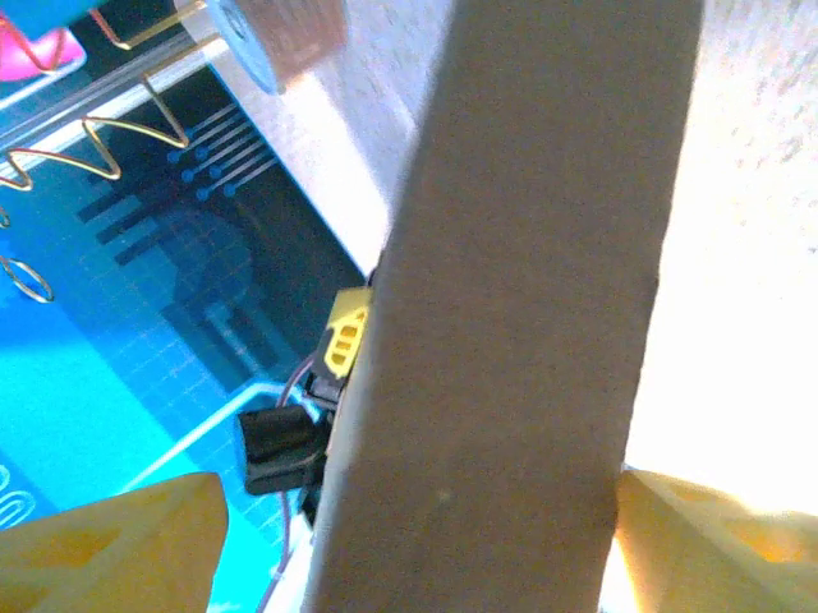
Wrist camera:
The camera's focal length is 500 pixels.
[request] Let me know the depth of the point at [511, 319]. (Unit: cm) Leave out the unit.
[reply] 9.3
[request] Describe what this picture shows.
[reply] A close-up wrist-camera view of a long brownish-grey object between two blurry orange-yellow fingertips, with a blue printed surface, a wavy metal wire and small black and yellow parts to the left.
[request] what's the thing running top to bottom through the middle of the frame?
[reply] a long brownish-grey block or bar
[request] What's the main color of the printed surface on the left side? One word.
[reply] Blue
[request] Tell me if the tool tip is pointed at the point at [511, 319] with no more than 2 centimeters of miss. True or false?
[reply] False.
